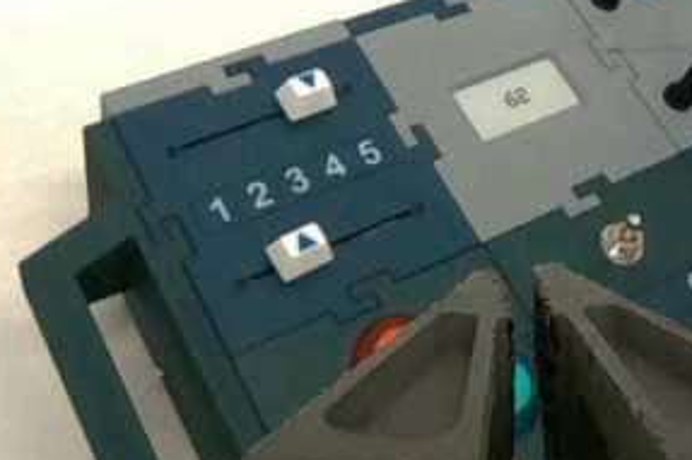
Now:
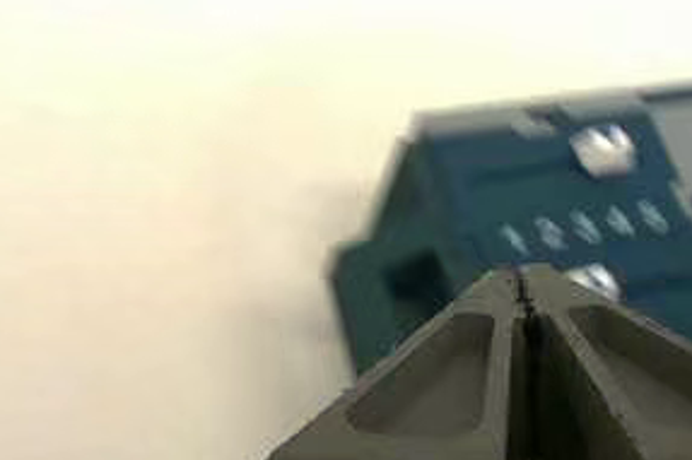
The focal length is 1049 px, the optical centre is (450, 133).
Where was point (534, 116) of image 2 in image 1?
[232, 72]
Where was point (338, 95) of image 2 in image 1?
[46, 78]
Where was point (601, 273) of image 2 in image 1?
[320, 225]
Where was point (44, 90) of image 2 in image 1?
out of view
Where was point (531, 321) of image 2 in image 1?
on the gripper
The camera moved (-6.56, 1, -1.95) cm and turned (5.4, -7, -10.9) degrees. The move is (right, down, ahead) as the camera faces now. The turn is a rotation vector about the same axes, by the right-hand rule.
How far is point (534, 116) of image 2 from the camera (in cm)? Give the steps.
In image 1: (232, 72)
Lens distortion: small
Corrected for the turn = (232, 72) rotated by (-5.4, 7, 10.9) degrees = (369, 143)
Disparity in x = 369 - 534 = -165 px
Pixels from centre = 369 - 450 = -81 px
Depth = (focal length * move right - pixels from centre * move ahead) / disparity = (1049 * (-6.56) - (-81) * (-1.95)) / (-165) = (-6881.44 - 157.95) / (-165) = -7039.39 / (-165) = 42.7 cm
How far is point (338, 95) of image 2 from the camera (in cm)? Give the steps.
In image 1: (46, 78)
Lens distortion: small
Corrected for the turn = (46, 78) rotated by (-5.4, 7, 10.9) degrees = (195, 116)
Disparity in x = 195 - 338 = -143 px
Pixels from centre = 195 - 450 = -255 px
Depth = (focal length * move right - pixels from centre * move ahead) / disparity = (1049 * (-6.56) - (-255) * (-1.95)) / (-143) = (-6881.44 - 497.25) / (-143) = -7378.69 / (-143) = 51.6 cm
